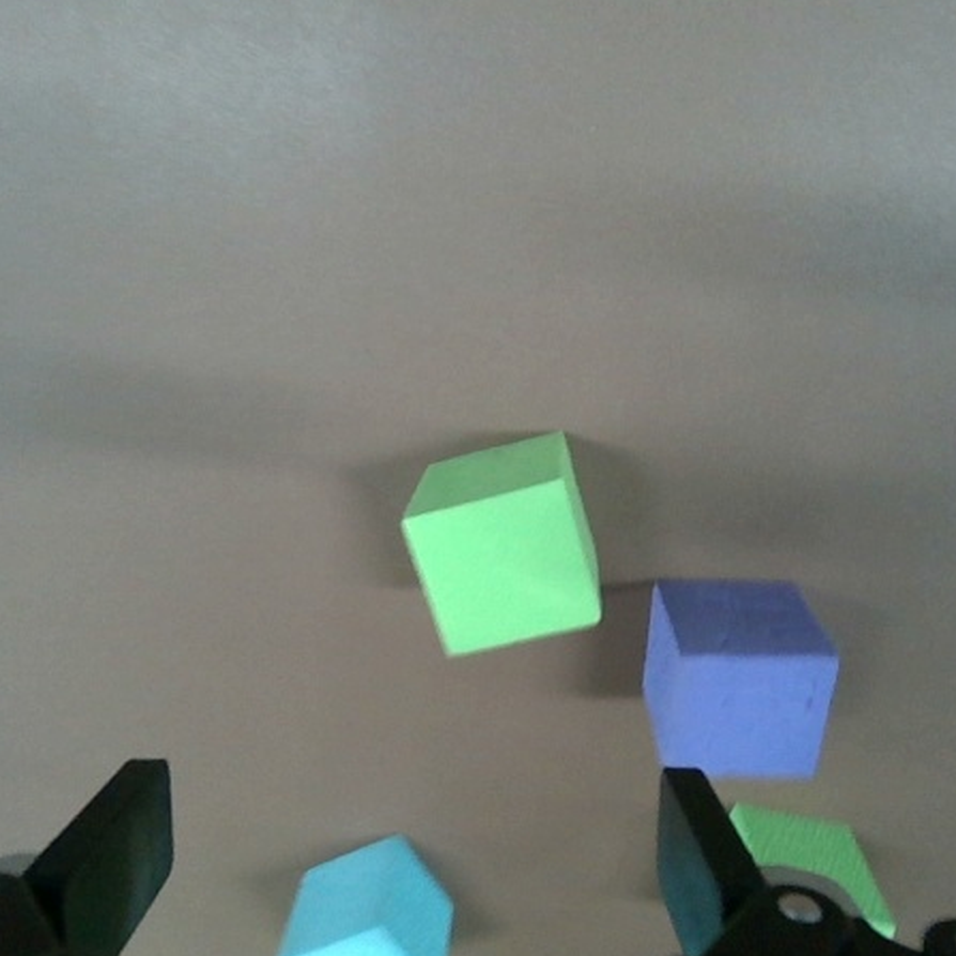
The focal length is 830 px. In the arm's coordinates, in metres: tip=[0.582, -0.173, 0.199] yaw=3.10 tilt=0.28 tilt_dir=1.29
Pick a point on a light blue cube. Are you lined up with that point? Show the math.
Light blue cube: pixel (368, 929)
Going straight down, the gripper lands at: (467, 519)
Gap right in the image ≈ -0.052 m
Gap up in the image ≈ -0.217 m
Image right, in the arm's axes = (cos(yaw), sin(yaw)) = (cos(3.10), sin(3.10)) = (-0.999, 0.042)
Image up, in the arm's axes = (-sin(yaw), cos(yaw)) = (-0.042, -0.999)
Move = gap right × image right + gap up × image up = -0.052 × (-0.999, 0.042) + (-0.217) × (-0.042, -0.999) = (0.061, 0.215) m
Target = tip + move = (0.582, -0.173) + (0.061, 0.215) = (0.643, 0.042) m
Length of the move = √(0.061² + 0.215²) = 0.223 m
Lined up (within 0.02 m)? 0.223 ≥ 0.02, so no
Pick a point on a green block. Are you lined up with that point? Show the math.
Green block: pixel (497, 533)
Going straight down, the gripper lands at: (467, 519)
Gap right in the image ≈ 0.010 m
Gap up in the image ≈ -0.006 m
Image right, in the arm's axes = (cos(yaw), sin(yaw)) = (cos(3.10), sin(3.10)) = (-0.999, 0.042)
Image up, in the arm's axes = (-sin(yaw), cos(yaw)) = (-0.042, -0.999)
Move = gap right × image right + gap up × image up = 0.010 × (-0.999, 0.042) + (-0.006) × (-0.042, -0.999) = (-0.010, 0.006) m
Target = tip + move = (0.582, -0.173) + (-0.010, 0.006) = (0.572, -0.167) m
Length of the move = √((-0.010)² + 0.006²) = 0.012 m
Lined up (within 0.02 m)? 0.012 < 0.02, so yes
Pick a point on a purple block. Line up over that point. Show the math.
Purple block: pixel (741, 672)
Going straight down, the gripper lands at: (467, 519)
Gap right in the image ≈ 0.106 m
Gap up in the image ≈ -0.065 m
Image right, in the arm's axes = (cos(yaw), sin(yaw)) = (cos(3.10), sin(3.10)) = (-0.999, 0.042)
Image up, in the arm's axes = (-sin(yaw), cos(yaw)) = (-0.042, -0.999)
Move = gap right × image right + gap up × image up = 0.106 × (-0.999, 0.042) + (-0.065) × (-0.042, -0.999) = (-0.103, 0.069) m
Target = tip + move = (0.582, -0.173) + (-0.103, 0.069) = (0.479, -0.104) m
Length of the move = √((-0.103)² + 0.069²) = 0.124 m
Lined up before the move (within 0.02 m)? 0.124 ≥ 0.02, so no
